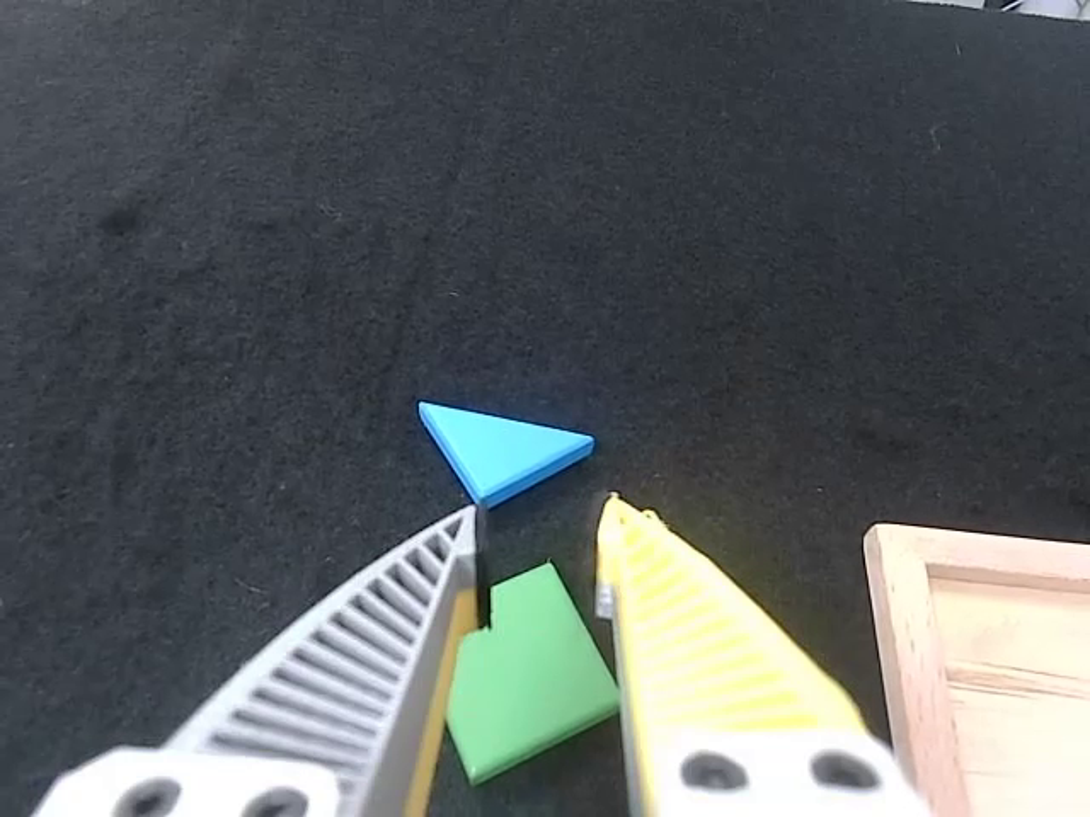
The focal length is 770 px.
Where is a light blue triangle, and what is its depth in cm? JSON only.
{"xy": [506, 450], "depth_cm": 17.1}
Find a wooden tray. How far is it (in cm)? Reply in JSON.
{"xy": [901, 647], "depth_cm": 14.9}
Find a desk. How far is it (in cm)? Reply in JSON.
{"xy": [258, 205], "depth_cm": 22.6}
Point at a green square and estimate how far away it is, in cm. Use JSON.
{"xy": [530, 683], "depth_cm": 14.2}
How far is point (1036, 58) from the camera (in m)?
0.283
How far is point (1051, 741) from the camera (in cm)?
14.4
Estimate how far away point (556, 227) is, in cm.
22.4
